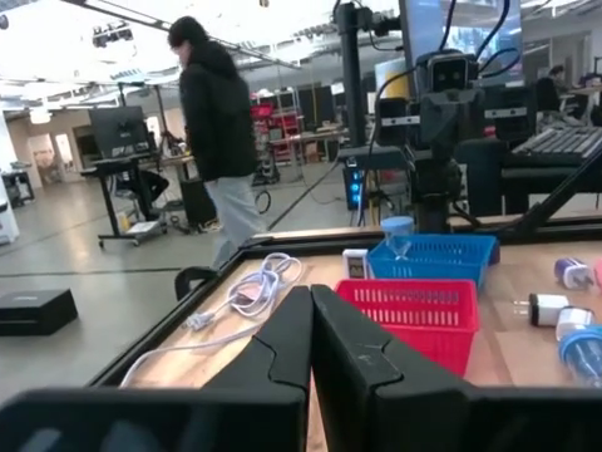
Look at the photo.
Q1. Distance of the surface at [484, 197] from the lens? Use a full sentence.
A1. Along the camera's viewing axis, the surface at [484, 197] is 3.3 feet out.

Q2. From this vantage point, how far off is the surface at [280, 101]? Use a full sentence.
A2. The picture puts the surface at [280, 101] at a depth of 16.9 feet.

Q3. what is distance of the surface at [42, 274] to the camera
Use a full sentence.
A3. From where the picture was taken, the surface at [42, 274] is about 12.0 feet away.

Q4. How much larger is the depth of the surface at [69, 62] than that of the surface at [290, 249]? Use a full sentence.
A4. From the viewpoint, the surface at [69, 62] is farther than the surface at [290, 249] by approximately 12.7 feet.

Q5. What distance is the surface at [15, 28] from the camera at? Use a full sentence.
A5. The camera sees the surface at [15, 28] at a depth of 14.3 feet.

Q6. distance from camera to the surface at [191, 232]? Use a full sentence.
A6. In this image, the depth of the surface at [191, 232] is roughly 14.2 feet.

